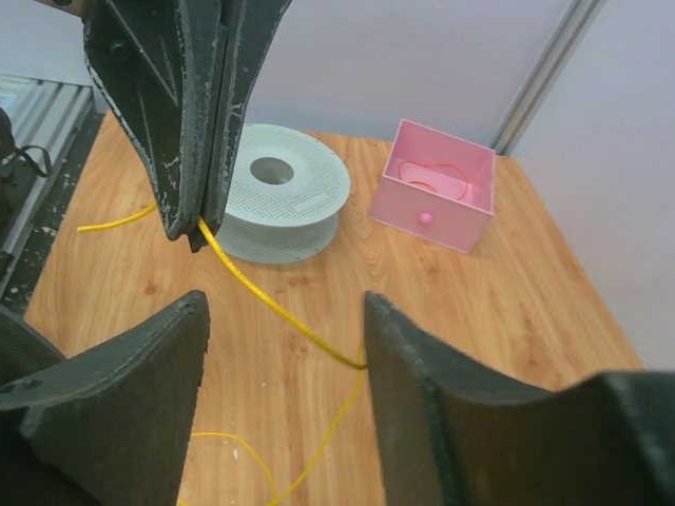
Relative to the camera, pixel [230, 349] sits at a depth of 0.45 m.
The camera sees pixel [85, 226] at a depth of 0.51 m.
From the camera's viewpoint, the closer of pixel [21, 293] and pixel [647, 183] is pixel [21, 293].
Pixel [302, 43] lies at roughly 0.69 m from the camera.
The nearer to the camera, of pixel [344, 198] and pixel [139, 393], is pixel [139, 393].
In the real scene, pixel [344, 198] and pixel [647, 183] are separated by 0.38 m, point to point.
